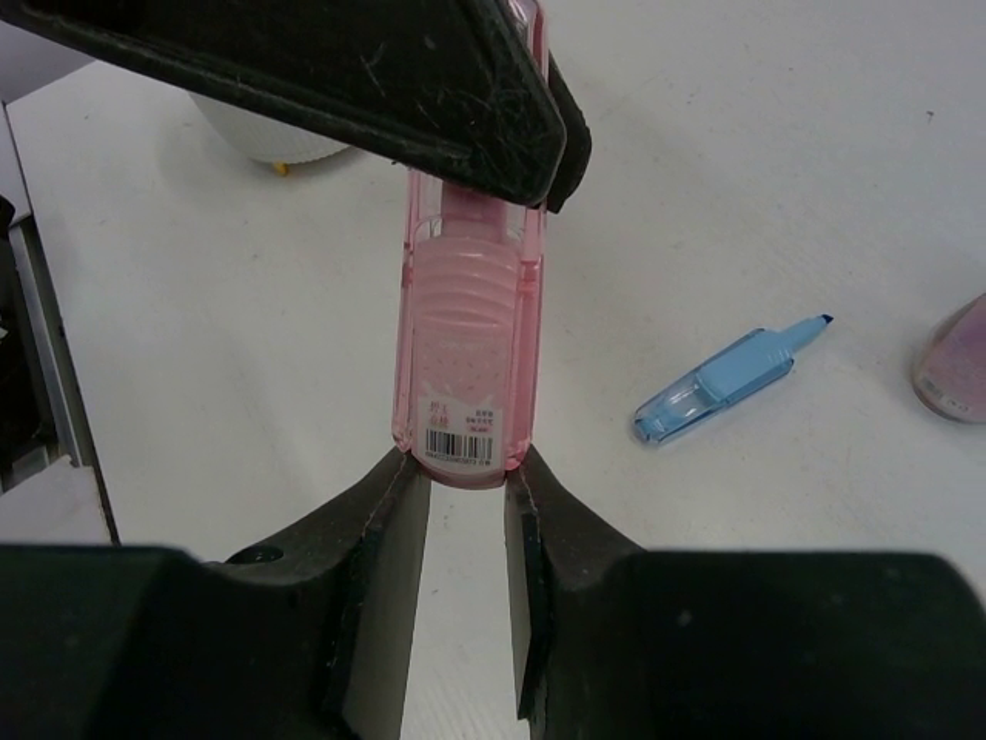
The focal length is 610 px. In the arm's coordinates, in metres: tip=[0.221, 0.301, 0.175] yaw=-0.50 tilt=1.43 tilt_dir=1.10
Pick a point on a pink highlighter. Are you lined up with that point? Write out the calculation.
Pink highlighter: at (462, 309)
Spot straight below the gripper: (467, 446)
Error right in the picture ≈ 0.008 m
Error up in the picture ≈ 0.009 m
Picture right, in the arm's axes = (cos(yaw), sin(yaw)) = (cos(-0.50), sin(-0.50)) = (0.878, -0.479)
Picture up, in the arm's axes = (-sin(yaw), cos(yaw)) = (0.479, 0.878)
Move = error right × picture right + error up × picture up = 0.008 × (0.878, -0.479) + 0.009 × (0.479, 0.878) = (0.011, 0.004) m
Target = tip + move = (0.221, 0.301) + (0.011, 0.004) = (0.232, 0.305) m
Distance to move = √(0.011² + 0.004²) = 0.012 m
Lined up (within 0.02 m)? 0.012 < 0.02, so yes
